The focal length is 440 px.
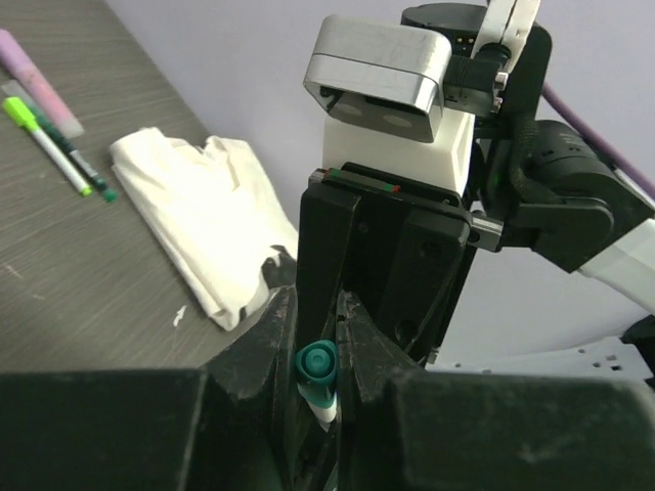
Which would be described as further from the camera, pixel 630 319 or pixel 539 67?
pixel 630 319

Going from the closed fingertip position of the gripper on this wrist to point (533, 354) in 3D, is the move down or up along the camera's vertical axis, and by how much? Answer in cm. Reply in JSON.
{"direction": "down", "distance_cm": 14.9}

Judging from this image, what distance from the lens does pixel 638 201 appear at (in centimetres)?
23.9

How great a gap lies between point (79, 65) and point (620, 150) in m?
0.67

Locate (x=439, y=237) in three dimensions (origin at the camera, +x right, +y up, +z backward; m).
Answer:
(0.041, 0.003, -0.162)

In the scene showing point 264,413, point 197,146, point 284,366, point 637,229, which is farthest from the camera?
point 197,146

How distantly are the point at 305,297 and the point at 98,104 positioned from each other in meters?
0.44

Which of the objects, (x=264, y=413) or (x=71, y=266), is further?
(x=71, y=266)

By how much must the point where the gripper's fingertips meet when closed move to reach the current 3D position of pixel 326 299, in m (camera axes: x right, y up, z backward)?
(0.004, -0.003, -0.029)

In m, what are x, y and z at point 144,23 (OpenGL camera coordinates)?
(-0.271, 0.330, -0.649)

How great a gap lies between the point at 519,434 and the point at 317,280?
0.15m

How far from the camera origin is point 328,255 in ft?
0.57

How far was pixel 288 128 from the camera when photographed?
66.5 centimetres

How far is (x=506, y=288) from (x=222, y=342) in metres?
0.44

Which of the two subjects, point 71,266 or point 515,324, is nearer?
point 71,266

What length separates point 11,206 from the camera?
35.4 cm

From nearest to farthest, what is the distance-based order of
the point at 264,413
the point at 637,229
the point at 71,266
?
the point at 264,413 → the point at 637,229 → the point at 71,266

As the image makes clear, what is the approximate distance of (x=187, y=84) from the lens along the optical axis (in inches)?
26.37

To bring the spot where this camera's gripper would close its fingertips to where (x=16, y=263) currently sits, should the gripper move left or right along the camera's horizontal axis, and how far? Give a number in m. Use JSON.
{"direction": "left", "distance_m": 0.236}

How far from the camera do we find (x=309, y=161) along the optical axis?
0.68 meters

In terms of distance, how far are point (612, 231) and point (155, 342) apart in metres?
0.36

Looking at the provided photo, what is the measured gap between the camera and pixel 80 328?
0.35 meters

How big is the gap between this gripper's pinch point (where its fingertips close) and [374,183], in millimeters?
57

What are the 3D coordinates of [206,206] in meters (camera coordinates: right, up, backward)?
(-0.142, 0.046, -0.514)

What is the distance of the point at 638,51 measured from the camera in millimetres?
520

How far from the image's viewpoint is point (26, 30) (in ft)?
1.52

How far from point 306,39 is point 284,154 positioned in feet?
0.55
